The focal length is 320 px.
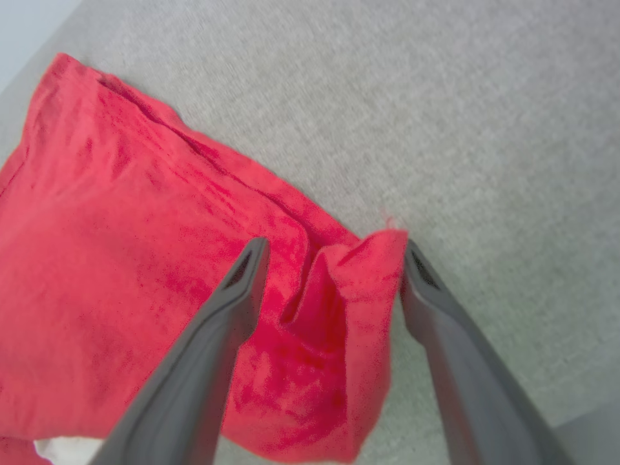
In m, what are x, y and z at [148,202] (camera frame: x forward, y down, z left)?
(0.186, -0.018, 0.093)

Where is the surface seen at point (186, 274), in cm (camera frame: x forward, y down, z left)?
(16.6, 2.2, 6.4)

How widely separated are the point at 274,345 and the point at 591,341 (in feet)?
0.355

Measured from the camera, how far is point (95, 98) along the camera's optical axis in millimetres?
221

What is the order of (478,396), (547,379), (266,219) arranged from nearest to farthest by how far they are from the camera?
(478,396)
(547,379)
(266,219)

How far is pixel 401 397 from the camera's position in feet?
0.363

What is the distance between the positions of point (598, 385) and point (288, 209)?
126 mm

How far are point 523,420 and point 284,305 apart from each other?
93 millimetres

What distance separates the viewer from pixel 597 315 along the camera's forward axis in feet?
0.289

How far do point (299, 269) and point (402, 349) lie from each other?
0.169 feet

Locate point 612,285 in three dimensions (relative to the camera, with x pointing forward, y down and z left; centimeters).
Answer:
(8.7, 1.6, -9.2)

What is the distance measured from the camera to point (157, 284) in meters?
0.172

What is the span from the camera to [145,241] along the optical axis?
181 mm

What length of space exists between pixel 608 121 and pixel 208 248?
0.556 ft

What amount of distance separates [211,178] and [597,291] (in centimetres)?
17.0

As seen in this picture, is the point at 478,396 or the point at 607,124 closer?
the point at 478,396

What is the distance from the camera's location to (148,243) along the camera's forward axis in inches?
7.09

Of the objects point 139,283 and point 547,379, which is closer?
point 547,379

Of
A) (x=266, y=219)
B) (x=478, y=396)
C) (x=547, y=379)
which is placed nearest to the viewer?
(x=478, y=396)

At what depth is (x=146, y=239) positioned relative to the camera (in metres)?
0.181

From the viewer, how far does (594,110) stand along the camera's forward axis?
95 millimetres

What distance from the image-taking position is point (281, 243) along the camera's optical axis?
0.142 meters
